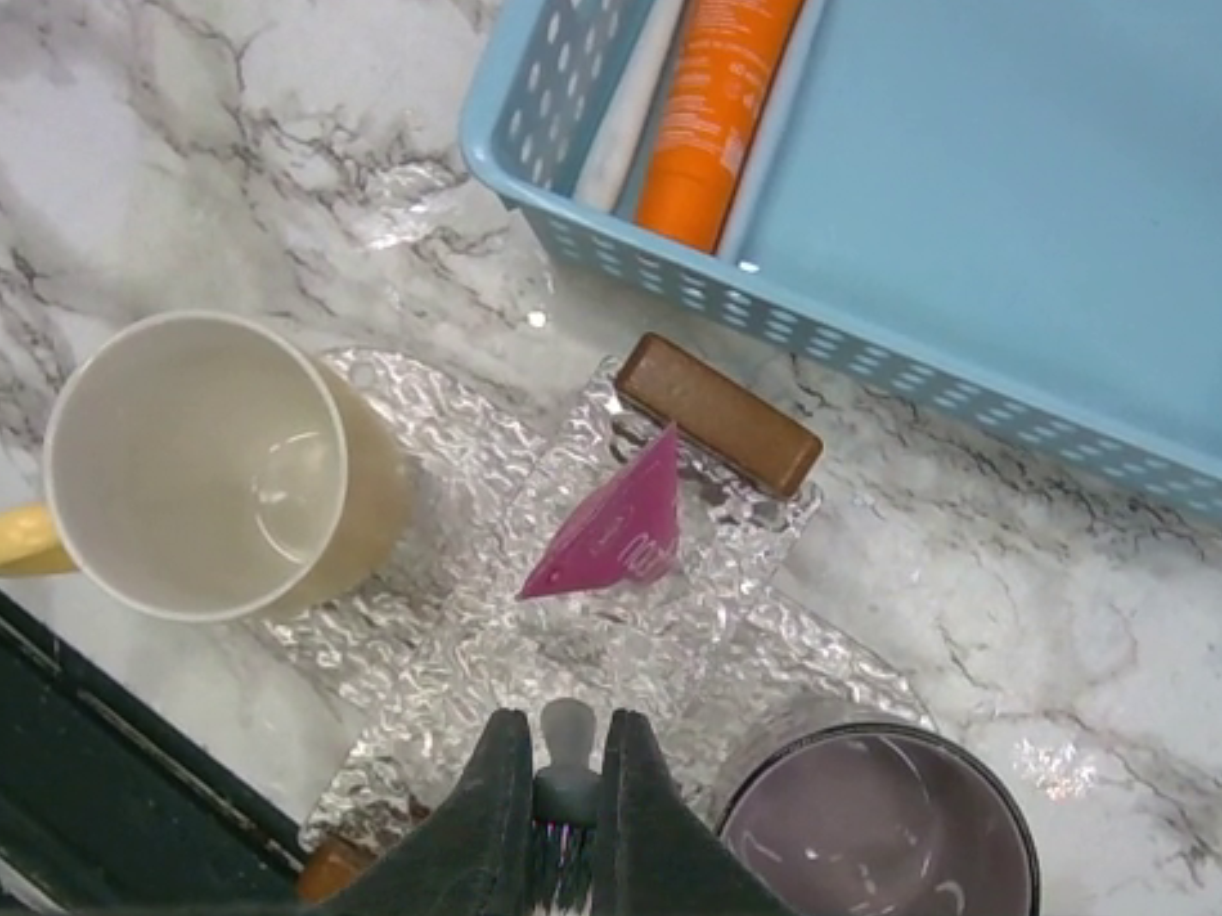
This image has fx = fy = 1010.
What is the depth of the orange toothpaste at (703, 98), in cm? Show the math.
Actual span ≈ 3.0 cm
Endpoints: (671, 87), (756, 117)
Span in the image = √((756 − 671)² + (117 − 87)²) = 90 px
Distance = focal length × actual span ÷ span in the image = 1010 × 3.0 ÷ 90 = 33.7 cm
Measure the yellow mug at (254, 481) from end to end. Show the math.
Actual span ≈ 10.2 cm
Endpoints: (47, 428), (406, 520)
Span in the image = √((406 − 47)² + (520 − 428)²) = 371 px
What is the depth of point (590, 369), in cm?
35.8
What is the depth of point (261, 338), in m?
0.262
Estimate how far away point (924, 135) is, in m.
0.349
